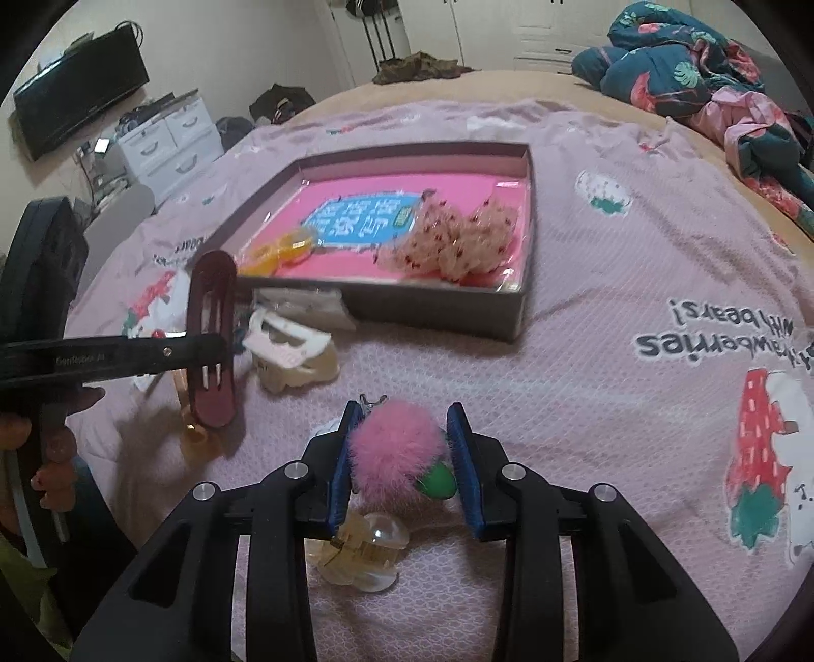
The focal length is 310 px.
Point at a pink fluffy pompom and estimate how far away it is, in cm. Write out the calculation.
Location: (400, 440)
Edge pixels: (354, 429), (424, 472)
Span in the image = √((424 - 354)² + (472 - 429)²) = 82 px
True span ≈ 2.7 cm
Distance from the camera = focal length × true span / span in the image = 310 × 2.7 / 82 = 10.2 cm
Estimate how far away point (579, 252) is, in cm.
20.2
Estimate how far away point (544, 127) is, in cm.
37.7
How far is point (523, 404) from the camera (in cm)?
14.7
